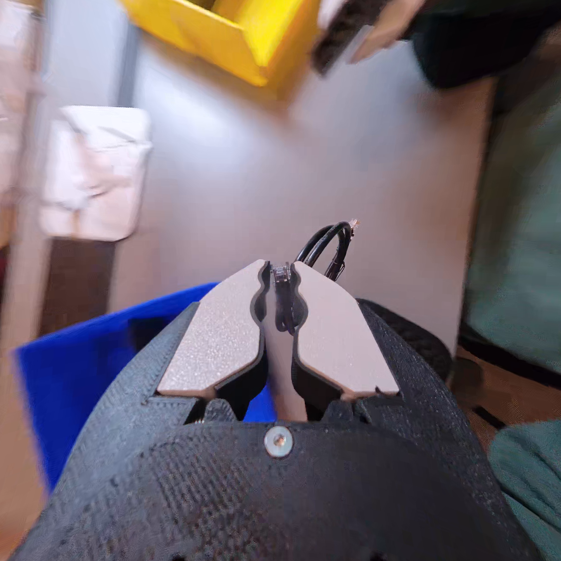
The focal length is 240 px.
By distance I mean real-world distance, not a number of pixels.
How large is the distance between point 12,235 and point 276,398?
21.86 inches

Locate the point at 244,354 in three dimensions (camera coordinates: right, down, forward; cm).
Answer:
(-1.1, 2.3, 7.3)

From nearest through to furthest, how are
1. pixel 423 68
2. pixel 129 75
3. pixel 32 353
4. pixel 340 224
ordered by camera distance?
1. pixel 340 224
2. pixel 32 353
3. pixel 423 68
4. pixel 129 75

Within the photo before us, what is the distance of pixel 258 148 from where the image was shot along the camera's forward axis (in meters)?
0.384

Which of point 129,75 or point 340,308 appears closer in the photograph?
point 340,308

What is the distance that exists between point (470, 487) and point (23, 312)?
0.623 meters

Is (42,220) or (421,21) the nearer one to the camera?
(421,21)

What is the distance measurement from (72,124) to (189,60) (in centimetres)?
23.2

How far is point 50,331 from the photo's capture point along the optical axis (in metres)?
0.415

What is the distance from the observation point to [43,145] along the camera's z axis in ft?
1.390

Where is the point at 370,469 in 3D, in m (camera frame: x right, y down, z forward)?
(0.018, 0.037, 0.046)

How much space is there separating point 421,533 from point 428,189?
0.414 metres

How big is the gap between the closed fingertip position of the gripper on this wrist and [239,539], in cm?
11.8

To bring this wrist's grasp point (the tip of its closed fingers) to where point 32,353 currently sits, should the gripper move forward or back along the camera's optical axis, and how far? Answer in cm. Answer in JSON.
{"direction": "forward", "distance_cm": 17.7}

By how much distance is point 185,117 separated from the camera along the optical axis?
398 mm

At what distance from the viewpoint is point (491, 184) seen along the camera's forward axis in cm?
33.0

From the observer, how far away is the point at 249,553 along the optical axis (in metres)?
0.037

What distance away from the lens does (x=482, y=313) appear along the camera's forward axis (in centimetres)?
33.7

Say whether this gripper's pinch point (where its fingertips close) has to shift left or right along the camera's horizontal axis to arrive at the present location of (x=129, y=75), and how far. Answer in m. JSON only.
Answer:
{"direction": "left", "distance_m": 0.262}

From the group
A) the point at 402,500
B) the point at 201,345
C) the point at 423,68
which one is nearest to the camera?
the point at 402,500

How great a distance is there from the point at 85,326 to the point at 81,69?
0.463m

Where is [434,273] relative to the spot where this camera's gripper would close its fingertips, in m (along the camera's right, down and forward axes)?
(0.230, -0.002, 0.208)

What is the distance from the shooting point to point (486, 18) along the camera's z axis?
32.5 cm

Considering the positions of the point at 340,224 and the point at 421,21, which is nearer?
the point at 340,224

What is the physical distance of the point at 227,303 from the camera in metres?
0.095

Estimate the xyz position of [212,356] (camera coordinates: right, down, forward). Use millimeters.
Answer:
(-21, 23, 73)

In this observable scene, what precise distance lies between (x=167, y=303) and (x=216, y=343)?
26.6 centimetres
